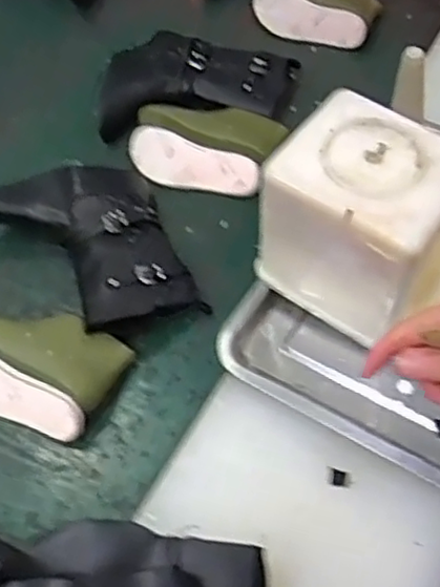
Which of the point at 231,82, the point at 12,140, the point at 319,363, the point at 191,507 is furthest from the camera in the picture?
the point at 12,140

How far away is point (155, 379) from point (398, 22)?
0.70 metres

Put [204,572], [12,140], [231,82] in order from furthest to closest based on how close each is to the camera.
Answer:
[12,140]
[231,82]
[204,572]

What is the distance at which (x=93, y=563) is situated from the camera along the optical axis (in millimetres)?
524

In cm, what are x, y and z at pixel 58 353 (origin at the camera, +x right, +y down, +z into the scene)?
(-15.7, 5.8, 70.7)

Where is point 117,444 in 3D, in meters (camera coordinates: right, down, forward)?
(-0.098, 0.145, 0.695)

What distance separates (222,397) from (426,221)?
250 mm

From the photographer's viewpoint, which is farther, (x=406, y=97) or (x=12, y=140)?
(x=12, y=140)

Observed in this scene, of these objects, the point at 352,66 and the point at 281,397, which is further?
the point at 352,66

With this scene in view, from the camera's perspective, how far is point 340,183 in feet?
1.82

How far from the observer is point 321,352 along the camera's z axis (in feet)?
2.20

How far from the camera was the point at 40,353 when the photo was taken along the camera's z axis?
70.6cm

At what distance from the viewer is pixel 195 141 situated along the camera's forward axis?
0.86 m

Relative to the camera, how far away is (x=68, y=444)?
2.297ft

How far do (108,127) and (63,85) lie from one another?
211mm

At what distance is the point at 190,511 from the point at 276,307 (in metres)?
0.21

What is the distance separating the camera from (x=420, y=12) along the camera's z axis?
1055 millimetres

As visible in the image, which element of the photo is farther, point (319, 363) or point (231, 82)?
point (231, 82)

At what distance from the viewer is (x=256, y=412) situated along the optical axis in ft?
2.12

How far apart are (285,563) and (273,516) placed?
0.04 metres

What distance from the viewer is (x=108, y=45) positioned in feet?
3.66

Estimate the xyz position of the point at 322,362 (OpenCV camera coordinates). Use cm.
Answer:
(9.8, 6.5, 66.5)

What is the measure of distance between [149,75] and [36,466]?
1.720 feet
